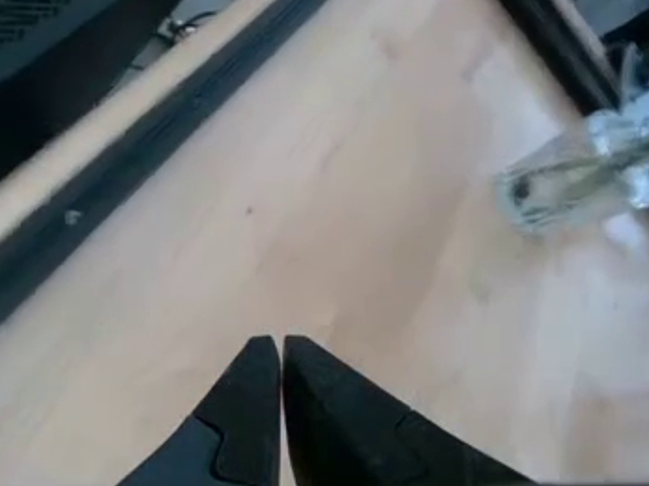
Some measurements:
Of the point at [648, 124] and the point at [159, 230], the more distant from the viewpoint is the point at [648, 124].
The point at [159, 230] and the point at [648, 124] are 336mm apart.
The point at [201, 191] lies at a distance from the point at [545, 68] of about 460mm.
Along the depth axis, the point at [545, 68] lies beyond the point at [81, 333] by 413mm.
